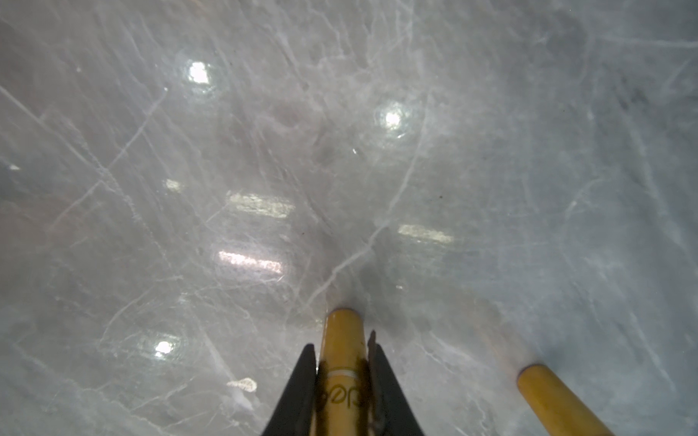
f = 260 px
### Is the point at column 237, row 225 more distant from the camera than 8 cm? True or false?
true

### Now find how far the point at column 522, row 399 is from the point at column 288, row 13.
approx. 19.3 cm

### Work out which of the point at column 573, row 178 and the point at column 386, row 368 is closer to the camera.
the point at column 386, row 368

